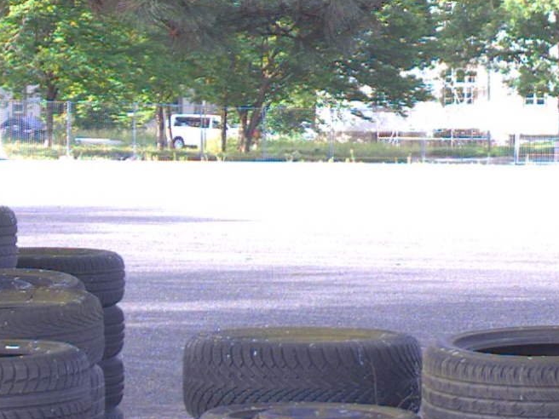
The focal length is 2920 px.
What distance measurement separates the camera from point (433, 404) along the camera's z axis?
25.0ft

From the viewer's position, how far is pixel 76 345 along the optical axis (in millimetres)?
8581

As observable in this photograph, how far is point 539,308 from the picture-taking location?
21635 mm

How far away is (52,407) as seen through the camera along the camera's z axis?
7942mm

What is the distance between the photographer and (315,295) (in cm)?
2292

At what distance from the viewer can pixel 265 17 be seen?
10.6 meters

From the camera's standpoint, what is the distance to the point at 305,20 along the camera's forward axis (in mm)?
10474

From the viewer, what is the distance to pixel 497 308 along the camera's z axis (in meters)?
21.4

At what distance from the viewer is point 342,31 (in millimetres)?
10517
